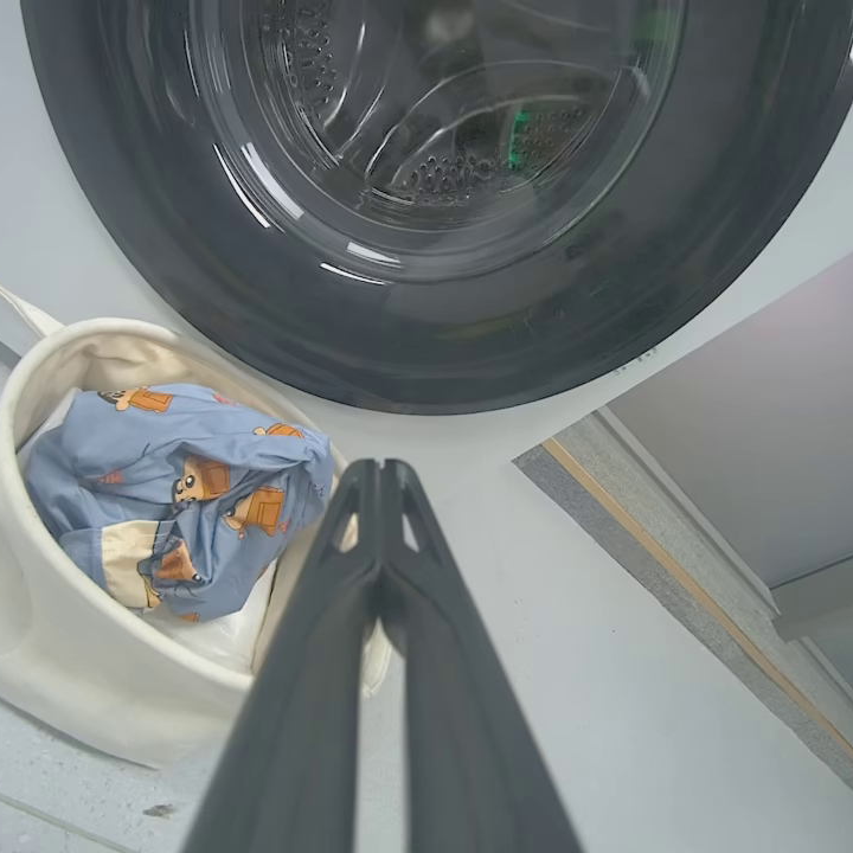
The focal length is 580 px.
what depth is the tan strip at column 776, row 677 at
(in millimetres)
approximately 1501mm

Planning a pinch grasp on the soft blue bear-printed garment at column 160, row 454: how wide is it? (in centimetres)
approximately 19cm

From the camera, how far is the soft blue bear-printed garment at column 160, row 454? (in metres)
approximately 0.37m

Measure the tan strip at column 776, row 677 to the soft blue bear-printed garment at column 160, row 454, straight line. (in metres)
approximately 1.74m

